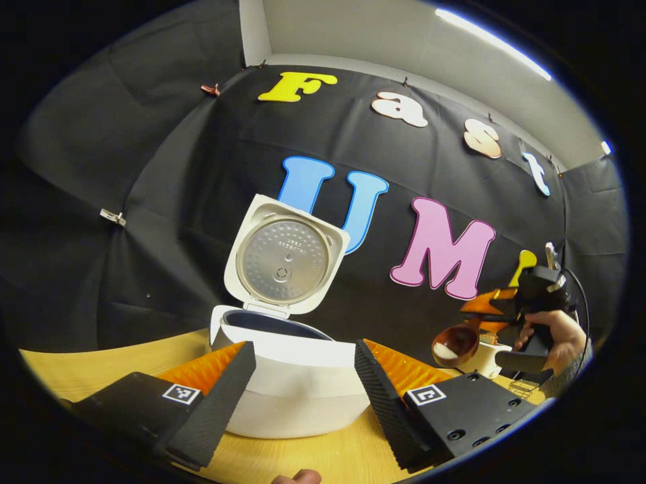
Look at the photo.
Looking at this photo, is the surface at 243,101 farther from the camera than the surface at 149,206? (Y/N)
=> Y
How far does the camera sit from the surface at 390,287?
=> That's 62.5 centimetres.
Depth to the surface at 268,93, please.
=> 70.4 centimetres or so.
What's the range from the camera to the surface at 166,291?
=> Around 56.9 centimetres.
